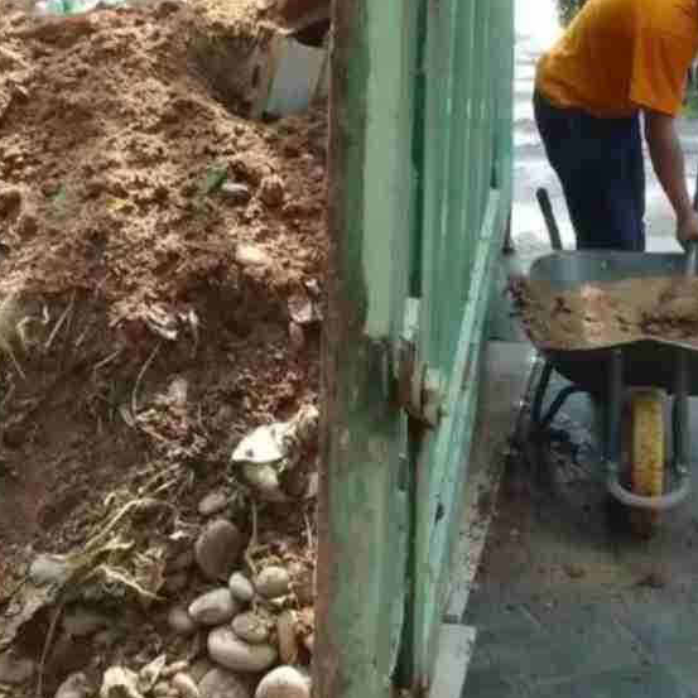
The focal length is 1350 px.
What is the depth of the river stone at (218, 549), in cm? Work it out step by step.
Edges: (218, 516), (218, 581)
True span ≈ 8.9 cm
Apparent span = 581 - 516 = 65 px
Depth = focal length * true span / apparent span = 1350 * 8.9 / 65 = 184.8 cm
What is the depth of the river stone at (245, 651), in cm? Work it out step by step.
Edges: (206, 638), (273, 666)
True span ≈ 9.4 cm
Apparent span = sqrt((273 - 206)^2 + (666 - 638)^2) = 73 px
Depth = focal length * true span / apparent span = 1350 * 9.4 / 73 = 173.8 cm
